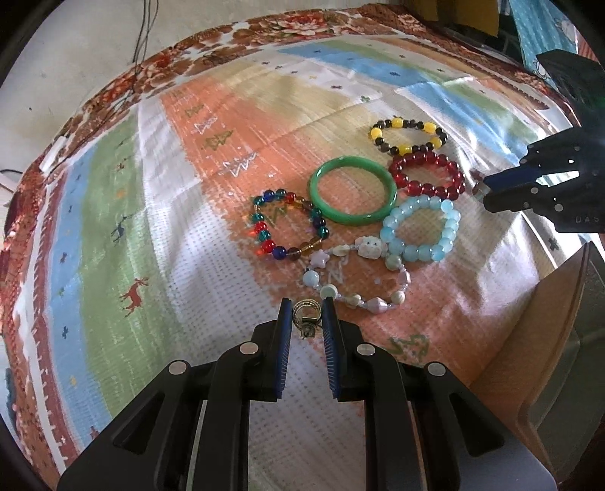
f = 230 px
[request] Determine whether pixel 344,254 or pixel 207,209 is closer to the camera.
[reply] pixel 344,254
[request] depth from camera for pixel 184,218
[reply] 0.183 m
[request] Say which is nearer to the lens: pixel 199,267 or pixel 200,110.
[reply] pixel 199,267
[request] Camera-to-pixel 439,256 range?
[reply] 0.147 m
